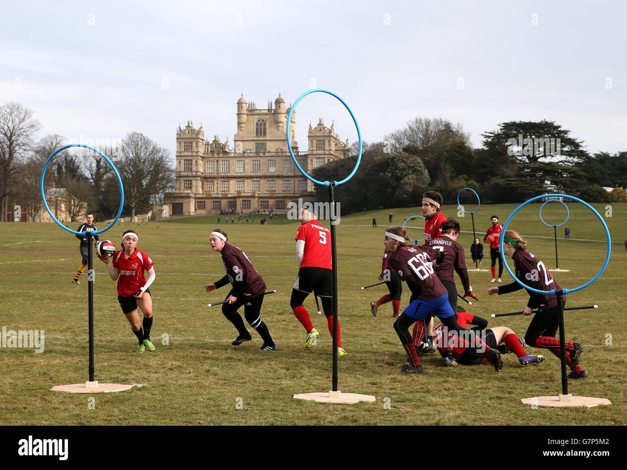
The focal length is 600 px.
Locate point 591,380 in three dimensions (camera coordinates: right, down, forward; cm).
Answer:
(345, 181, 745)

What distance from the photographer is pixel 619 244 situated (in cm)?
4946

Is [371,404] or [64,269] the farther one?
[64,269]

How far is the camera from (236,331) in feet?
37.2

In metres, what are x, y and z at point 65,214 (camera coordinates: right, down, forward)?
(-31.56, -2.57, 76.51)

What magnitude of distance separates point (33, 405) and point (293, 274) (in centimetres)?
1786

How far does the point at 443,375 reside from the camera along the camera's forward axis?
7898 millimetres

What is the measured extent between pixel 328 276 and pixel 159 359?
281 centimetres

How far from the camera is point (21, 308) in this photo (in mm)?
14050

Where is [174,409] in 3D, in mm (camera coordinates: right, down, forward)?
(-1453, 1818, 6262)

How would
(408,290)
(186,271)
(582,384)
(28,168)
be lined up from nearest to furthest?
(582,384)
(408,290)
(186,271)
(28,168)

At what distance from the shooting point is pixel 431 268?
8.06 metres

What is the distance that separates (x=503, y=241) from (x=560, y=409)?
2078 millimetres

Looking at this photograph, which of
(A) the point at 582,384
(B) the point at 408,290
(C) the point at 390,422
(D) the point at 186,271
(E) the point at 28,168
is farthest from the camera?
(E) the point at 28,168

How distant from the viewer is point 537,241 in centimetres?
4999

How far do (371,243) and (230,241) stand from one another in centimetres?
1032

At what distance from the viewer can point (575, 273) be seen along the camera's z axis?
83.9ft

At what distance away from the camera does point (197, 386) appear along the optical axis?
7294 mm

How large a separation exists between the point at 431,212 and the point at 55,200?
199 ft

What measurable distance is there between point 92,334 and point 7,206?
72.0 meters

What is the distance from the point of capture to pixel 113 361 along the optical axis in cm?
871

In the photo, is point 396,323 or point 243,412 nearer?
point 243,412

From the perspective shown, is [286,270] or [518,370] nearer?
[518,370]
